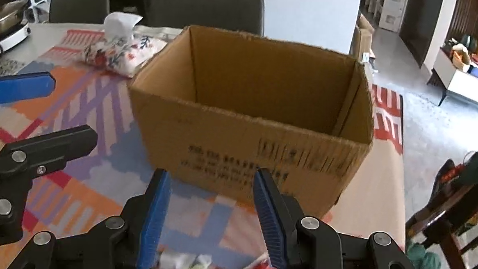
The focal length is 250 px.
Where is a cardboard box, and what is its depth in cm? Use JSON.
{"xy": [306, 134], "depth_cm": 18.3}
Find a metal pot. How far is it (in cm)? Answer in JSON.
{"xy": [3, 23], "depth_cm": 66.1}
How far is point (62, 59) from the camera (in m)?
0.617
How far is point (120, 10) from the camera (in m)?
2.436
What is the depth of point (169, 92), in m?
0.326
